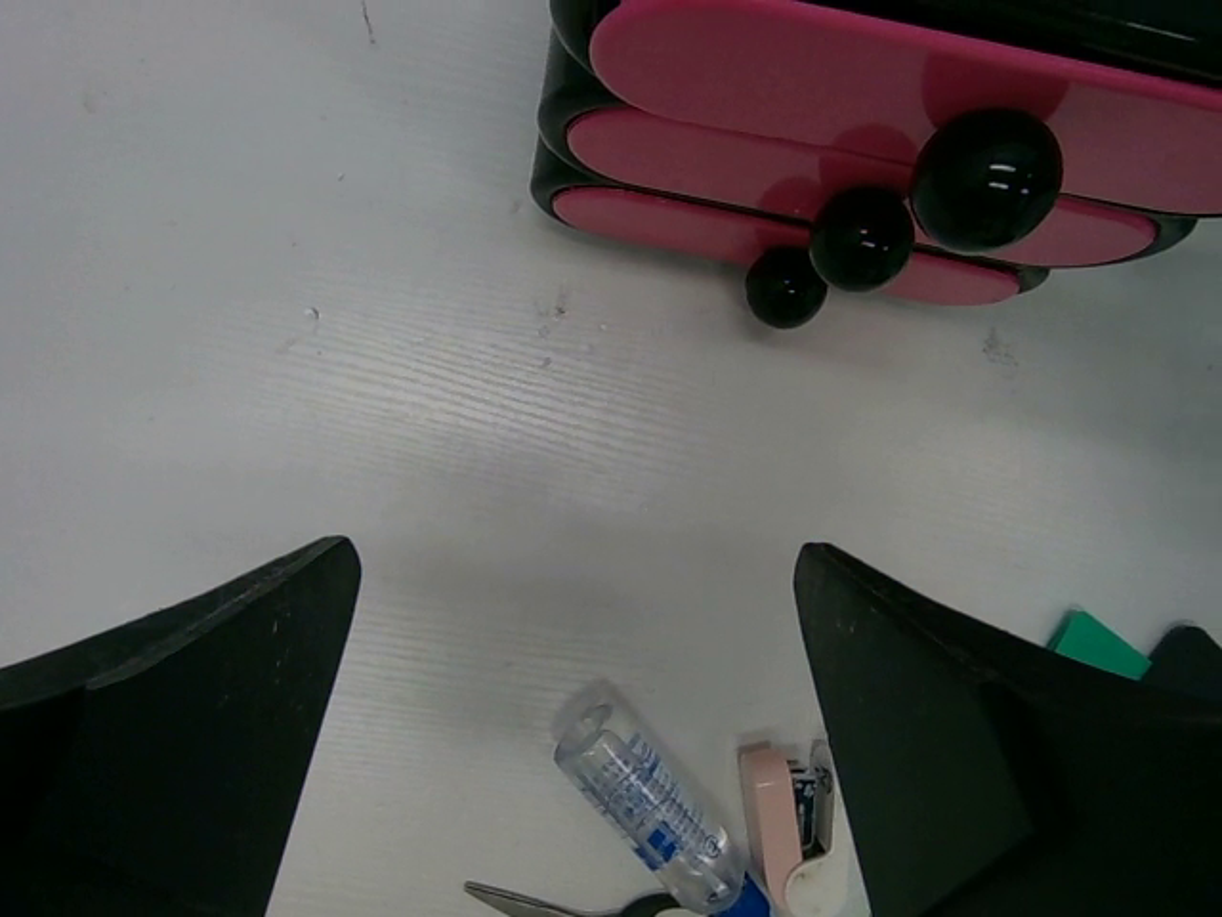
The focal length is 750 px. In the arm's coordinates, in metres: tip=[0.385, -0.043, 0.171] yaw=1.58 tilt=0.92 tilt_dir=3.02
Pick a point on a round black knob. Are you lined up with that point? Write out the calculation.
Round black knob: pixel (990, 170)
Spot straight below the gripper: (526, 520)
Gap right in the image ~ 0.086 m
Gap up in the image ~ 0.080 m
Image right, in the arm's axes = (cos(yaw), sin(yaw)) = (cos(1.58), sin(1.58)) = (-0.009, 1.000)
Image up, in the arm's axes = (-sin(yaw), cos(yaw)) = (-1.000, -0.009)
Move = gap right * image right + gap up * image up = 0.086 * (-0.009, 1.000) + 0.080 * (-1.000, -0.009) = (-0.081, 0.085) m
Goal = tip + move = (0.385, -0.043) + (-0.081, 0.085) = (0.304, 0.042) m
Length of the move = sqrt((-0.081)**2 + 0.085**2) = 0.117 m
Lined up (within 0.02 m)? 0.117 >= 0.02, so no
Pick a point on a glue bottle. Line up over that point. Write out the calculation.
Glue bottle: pixel (608, 753)
Spot straight below the gripper: (526, 520)
Gap right in the image ~ 0.029 m
Gap up in the image ~ -0.088 m
Image right, in the arm's axes = (cos(yaw), sin(yaw)) = (cos(1.58), sin(1.58)) = (-0.009, 1.000)
Image up, in the arm's axes = (-sin(yaw), cos(yaw)) = (-1.000, -0.009)
Move = gap right * image right + gap up * image up = 0.029 * (-0.009, 1.000) + (-0.088) * (-1.000, -0.009) = (0.088, 0.030) m
Goal = tip + move = (0.385, -0.043) + (0.088, 0.030) = (0.473, -0.013) m
Length of the move = sqrt(0.088**2 + 0.030**2) = 0.093 m
Lined up before the move (within 0.02 m)? 0.093 >= 0.02, so no
